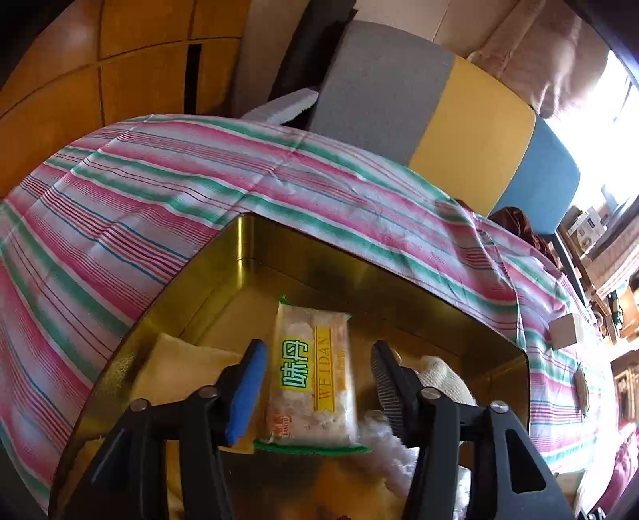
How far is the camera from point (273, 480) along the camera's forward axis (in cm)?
11.4

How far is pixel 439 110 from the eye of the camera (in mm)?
591

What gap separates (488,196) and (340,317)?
2.927ft

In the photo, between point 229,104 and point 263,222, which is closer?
point 263,222

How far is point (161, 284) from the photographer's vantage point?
17.1cm

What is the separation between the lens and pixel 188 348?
0.397 feet

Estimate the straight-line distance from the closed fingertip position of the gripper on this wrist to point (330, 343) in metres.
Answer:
0.025

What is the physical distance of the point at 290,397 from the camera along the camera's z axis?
124mm

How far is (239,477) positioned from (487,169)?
994 millimetres

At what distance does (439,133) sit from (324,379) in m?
0.845

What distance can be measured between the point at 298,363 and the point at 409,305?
0.095 m

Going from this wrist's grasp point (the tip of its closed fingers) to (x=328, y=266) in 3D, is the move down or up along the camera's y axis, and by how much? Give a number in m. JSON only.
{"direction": "up", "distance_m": 0.044}

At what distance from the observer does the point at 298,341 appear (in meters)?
0.150

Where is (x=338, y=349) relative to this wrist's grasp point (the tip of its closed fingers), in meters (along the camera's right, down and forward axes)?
(0.013, 0.009, 0.020)

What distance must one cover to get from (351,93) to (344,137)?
167 mm

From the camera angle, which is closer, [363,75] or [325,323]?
[325,323]

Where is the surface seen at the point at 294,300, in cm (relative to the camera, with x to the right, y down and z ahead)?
(-1.9, 1.7, 19.4)

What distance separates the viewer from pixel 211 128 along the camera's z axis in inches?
12.28

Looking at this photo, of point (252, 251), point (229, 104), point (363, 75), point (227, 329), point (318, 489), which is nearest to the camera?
point (318, 489)

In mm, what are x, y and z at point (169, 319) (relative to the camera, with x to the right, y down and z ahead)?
(-93, 25, 132)

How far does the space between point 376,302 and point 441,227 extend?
0.198 metres

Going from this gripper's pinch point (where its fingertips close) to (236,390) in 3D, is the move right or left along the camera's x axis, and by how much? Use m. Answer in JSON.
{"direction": "left", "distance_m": 0.028}

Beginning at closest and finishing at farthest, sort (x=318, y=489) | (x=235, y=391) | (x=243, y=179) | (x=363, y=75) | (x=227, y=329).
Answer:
(x=235, y=391) → (x=318, y=489) → (x=227, y=329) → (x=243, y=179) → (x=363, y=75)

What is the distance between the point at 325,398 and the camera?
12.6 cm

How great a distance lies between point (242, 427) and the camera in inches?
2.78

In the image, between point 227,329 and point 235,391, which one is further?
point 227,329

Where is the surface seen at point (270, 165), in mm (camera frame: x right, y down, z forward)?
(-61, -147, 290)
